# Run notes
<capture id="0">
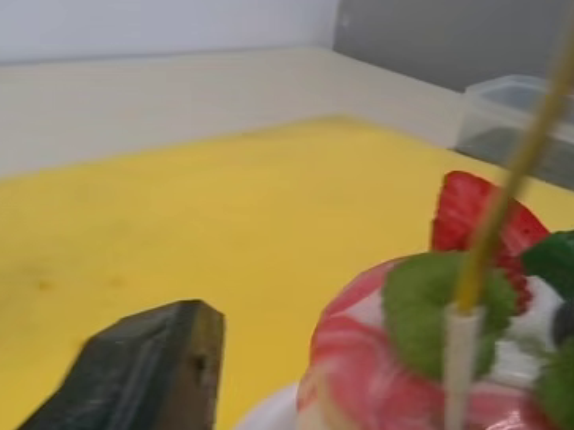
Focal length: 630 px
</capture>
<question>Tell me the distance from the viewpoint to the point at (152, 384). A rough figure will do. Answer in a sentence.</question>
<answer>Its depth is about 68 mm.</answer>
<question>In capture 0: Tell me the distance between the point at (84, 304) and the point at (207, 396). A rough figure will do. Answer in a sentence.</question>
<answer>I'd say 160 mm.</answer>
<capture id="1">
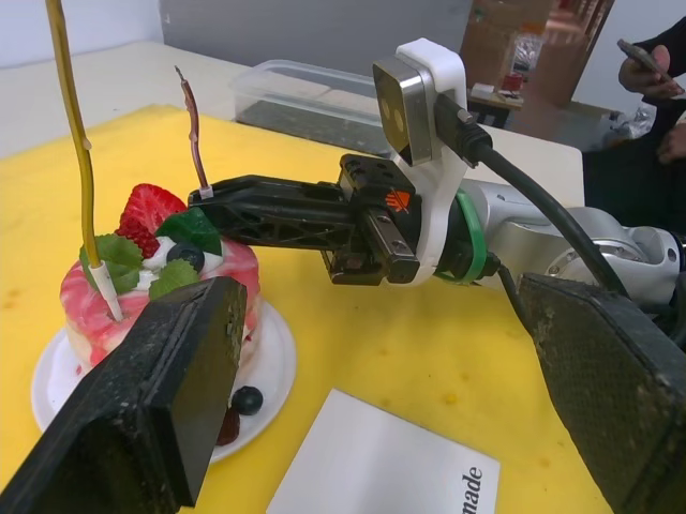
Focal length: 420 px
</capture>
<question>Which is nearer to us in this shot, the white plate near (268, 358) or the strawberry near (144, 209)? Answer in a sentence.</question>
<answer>That would be the strawberry.</answer>
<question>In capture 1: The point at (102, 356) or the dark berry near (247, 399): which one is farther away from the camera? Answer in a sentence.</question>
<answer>I think the dark berry near (247, 399).</answer>
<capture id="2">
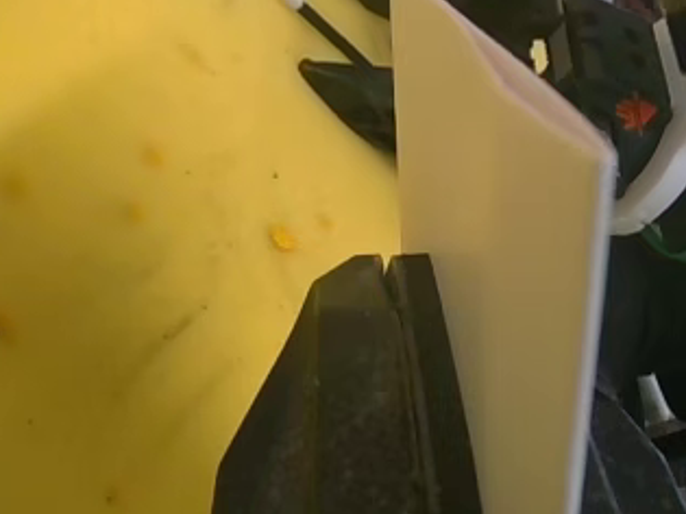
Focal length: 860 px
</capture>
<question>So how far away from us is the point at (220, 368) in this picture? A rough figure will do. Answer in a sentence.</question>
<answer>Its depth is about 152 mm.</answer>
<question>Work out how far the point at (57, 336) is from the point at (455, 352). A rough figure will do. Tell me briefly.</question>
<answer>Close to 77 mm.</answer>
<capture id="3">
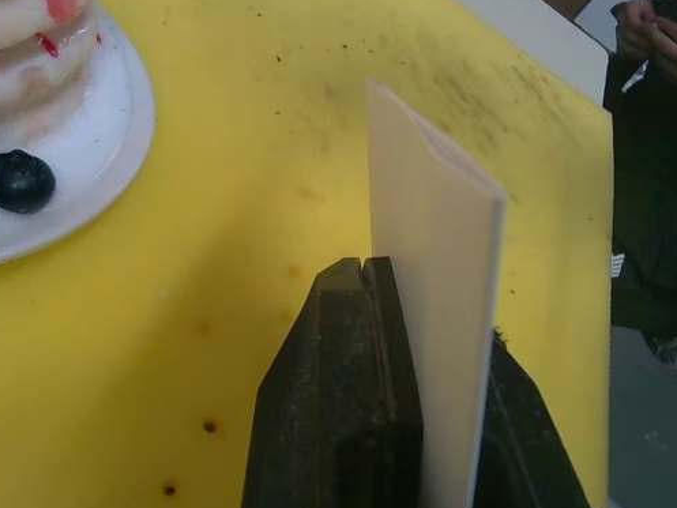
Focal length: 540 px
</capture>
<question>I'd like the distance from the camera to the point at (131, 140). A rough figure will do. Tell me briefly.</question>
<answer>Roughly 137 mm.</answer>
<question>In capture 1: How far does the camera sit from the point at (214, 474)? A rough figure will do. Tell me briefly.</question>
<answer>Depth: 179 mm.</answer>
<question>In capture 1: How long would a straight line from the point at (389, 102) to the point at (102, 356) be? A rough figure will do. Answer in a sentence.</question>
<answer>It's about 148 mm.</answer>
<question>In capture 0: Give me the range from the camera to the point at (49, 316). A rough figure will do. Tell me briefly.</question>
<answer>225 mm or so.</answer>
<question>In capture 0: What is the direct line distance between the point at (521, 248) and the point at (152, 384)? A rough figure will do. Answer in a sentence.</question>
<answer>It comes to 78 mm.</answer>
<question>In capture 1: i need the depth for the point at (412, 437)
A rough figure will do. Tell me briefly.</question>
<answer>Close to 196 mm.</answer>
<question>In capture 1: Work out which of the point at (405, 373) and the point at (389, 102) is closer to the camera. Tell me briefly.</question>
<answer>The point at (389, 102), it seems.</answer>
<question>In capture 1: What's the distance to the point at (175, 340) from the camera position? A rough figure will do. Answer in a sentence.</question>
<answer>Its depth is about 66 mm.</answer>
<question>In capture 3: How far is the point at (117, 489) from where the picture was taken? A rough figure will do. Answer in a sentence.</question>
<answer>I'd say 100 mm.</answer>
